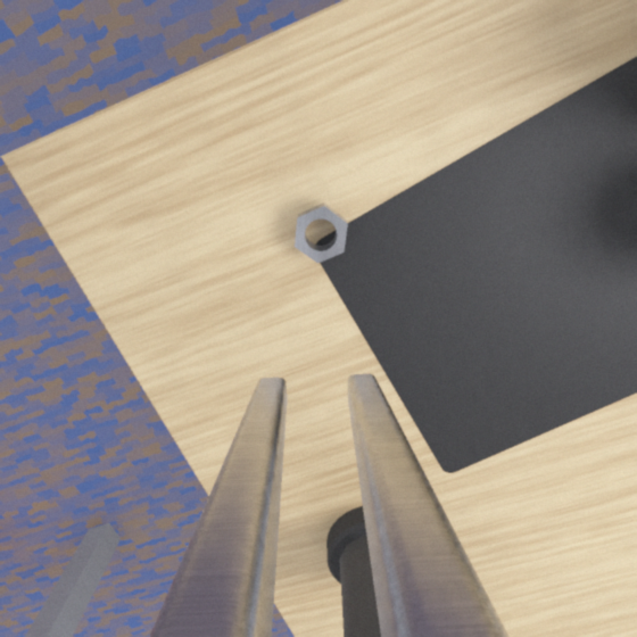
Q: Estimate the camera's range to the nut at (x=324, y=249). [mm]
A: Somewhere near 286 millimeters.
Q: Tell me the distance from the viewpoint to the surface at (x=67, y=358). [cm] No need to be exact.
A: The depth is 125 centimeters.
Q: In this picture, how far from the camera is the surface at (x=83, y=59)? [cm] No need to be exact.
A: I'd say 98 centimeters.
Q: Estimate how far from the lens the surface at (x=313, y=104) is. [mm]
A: It's about 267 millimeters away.
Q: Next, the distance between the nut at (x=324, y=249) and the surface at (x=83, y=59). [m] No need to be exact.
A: That's roughly 1.02 meters.
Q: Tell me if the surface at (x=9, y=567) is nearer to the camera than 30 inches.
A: No.
